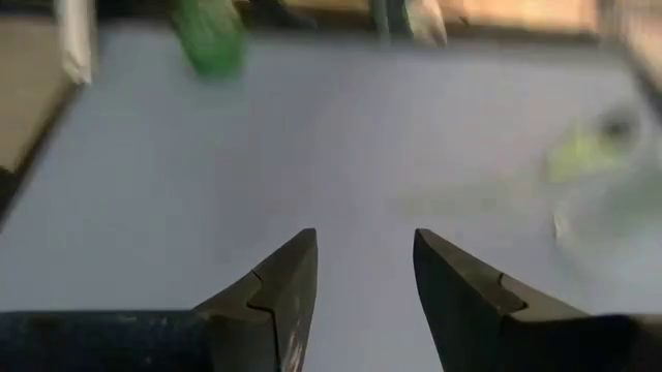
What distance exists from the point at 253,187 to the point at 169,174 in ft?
0.262

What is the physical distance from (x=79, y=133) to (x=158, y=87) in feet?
0.297

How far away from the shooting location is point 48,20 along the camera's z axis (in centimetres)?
40.4

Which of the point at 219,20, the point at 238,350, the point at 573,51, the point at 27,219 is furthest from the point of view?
the point at 573,51

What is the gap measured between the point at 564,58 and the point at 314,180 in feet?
1.324

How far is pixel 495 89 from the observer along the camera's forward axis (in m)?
0.413

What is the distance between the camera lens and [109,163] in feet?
1.009

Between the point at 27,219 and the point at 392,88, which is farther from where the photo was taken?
the point at 392,88

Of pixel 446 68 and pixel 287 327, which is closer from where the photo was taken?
pixel 287 327

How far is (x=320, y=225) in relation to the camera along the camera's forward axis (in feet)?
0.971

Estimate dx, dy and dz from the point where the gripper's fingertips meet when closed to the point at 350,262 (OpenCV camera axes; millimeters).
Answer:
(2, 45, 171)

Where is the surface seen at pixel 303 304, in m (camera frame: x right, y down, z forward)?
(-0.008, 0.028, 0.081)

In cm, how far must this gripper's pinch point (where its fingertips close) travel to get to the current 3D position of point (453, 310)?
3.8

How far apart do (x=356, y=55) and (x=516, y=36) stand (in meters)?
0.242

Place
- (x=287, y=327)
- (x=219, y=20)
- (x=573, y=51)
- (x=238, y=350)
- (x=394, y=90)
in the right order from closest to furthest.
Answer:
(x=238, y=350) → (x=287, y=327) → (x=219, y=20) → (x=394, y=90) → (x=573, y=51)

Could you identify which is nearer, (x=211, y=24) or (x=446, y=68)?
(x=211, y=24)

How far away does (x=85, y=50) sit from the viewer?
1.217 feet

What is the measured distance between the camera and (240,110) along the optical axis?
357 mm

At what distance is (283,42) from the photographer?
1.387 ft

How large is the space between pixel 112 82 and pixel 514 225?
44.2cm

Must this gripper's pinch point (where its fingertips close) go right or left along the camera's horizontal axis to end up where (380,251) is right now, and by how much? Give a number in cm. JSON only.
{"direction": "right", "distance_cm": 2.8}

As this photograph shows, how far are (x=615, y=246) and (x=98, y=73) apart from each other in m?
0.551

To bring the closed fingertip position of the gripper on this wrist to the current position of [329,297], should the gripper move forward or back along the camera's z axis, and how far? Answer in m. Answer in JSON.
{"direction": "forward", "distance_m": 0.154}

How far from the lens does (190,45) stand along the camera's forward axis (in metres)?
0.365

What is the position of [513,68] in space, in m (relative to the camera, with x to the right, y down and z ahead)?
(0.236, -0.158, 0.438)

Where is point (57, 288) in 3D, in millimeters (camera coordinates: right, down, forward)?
(-209, 76, 247)

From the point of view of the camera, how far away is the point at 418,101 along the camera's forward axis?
0.389m
